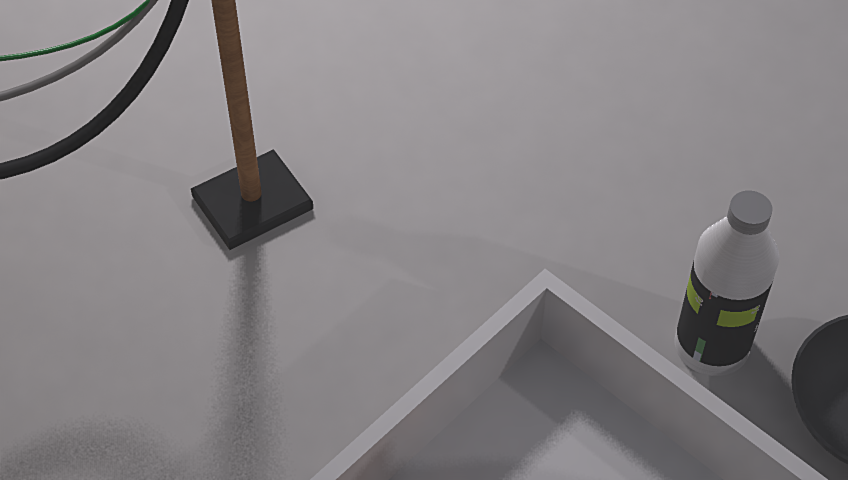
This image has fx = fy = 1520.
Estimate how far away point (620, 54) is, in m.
1.420
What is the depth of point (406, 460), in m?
1.159
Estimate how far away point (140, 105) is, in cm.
138.1
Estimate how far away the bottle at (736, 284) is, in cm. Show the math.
Physical size: about 5.8 cm
Edge pixels: (691, 270), (767, 294)
Apparent size = sqrt((767 - 691)^2 + (294 - 270)^2) = 80 px
Distance = focal length * physical size / apparent size = 1520 * 5.8 / 80 = 110.2 cm
